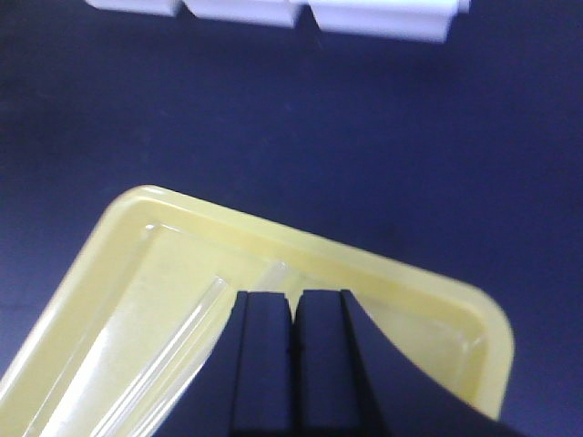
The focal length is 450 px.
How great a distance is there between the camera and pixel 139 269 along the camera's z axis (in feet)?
1.275

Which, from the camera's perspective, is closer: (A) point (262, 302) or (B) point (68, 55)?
(A) point (262, 302)

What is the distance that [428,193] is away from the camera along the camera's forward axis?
0.356 metres

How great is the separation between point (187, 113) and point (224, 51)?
0.085 m

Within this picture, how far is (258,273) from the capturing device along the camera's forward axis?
358 millimetres

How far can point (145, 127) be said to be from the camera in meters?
0.471

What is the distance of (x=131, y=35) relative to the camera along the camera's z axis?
0.547 metres

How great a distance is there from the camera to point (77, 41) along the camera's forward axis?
57.0 cm

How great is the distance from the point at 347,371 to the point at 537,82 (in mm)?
375

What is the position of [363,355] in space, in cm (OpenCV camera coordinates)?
(1.3, 2.8, 8.3)

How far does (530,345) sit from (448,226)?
96 mm

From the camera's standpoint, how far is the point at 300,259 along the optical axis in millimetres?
336

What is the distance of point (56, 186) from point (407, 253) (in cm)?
35.5

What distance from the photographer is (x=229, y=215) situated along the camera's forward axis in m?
0.356

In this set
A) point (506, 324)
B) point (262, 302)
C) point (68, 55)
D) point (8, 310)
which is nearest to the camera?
point (262, 302)

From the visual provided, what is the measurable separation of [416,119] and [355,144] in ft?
0.184

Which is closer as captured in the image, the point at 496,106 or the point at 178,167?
the point at 496,106

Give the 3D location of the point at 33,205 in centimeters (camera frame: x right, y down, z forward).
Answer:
(-26.1, 0.1, 45.8)

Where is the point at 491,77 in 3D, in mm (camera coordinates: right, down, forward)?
(172, -109, 391)

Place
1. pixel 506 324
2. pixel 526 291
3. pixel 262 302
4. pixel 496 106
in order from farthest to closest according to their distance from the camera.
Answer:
pixel 496 106 > pixel 526 291 > pixel 506 324 > pixel 262 302

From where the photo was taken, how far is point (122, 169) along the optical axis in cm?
45.0

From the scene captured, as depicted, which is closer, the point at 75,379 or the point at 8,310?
the point at 75,379

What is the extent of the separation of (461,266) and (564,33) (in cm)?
23.5
